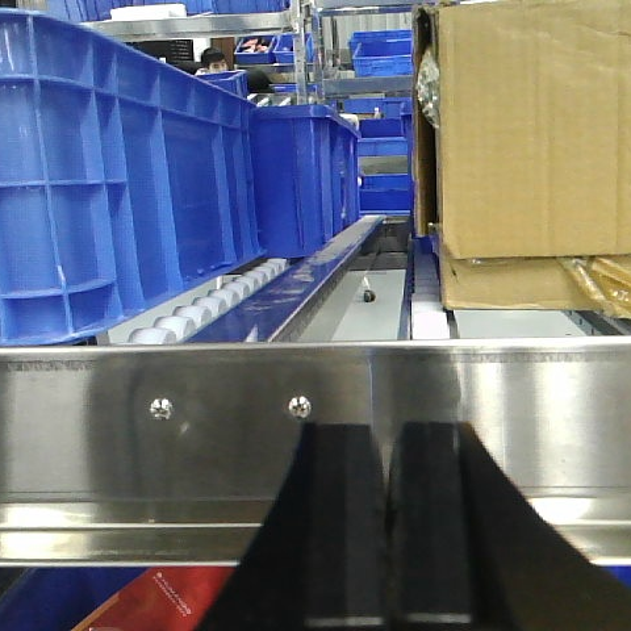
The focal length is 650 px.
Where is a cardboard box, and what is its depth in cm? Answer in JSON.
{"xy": [621, 130], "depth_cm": 39.4}
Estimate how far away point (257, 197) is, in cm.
74.2
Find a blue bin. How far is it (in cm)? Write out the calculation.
Pixel: (111, 203)
Edges: (113, 41), (113, 324)
Size in the image = 324 - 41 = 283 px
Actual size ~ 15.8 cm
Distance from the camera = focal length * actual size / size in the image = 650 * 15.8 / 283 = 36.3 cm
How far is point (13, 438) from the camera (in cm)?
27.2
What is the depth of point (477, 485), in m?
0.093
